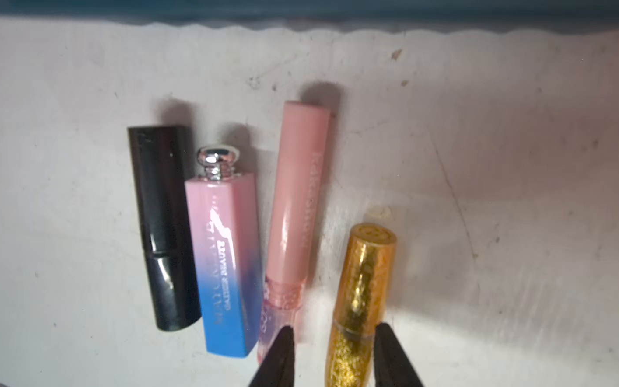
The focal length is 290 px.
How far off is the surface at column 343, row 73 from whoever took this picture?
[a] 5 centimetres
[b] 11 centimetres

[b] 11 centimetres

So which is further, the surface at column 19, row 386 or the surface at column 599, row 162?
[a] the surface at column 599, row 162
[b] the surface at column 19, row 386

[b] the surface at column 19, row 386

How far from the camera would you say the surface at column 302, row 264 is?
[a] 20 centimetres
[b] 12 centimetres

[b] 12 centimetres

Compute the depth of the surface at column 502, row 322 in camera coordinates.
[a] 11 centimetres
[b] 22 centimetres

[a] 11 centimetres

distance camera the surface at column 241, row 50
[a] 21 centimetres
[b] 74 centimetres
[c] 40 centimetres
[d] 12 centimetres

[d] 12 centimetres

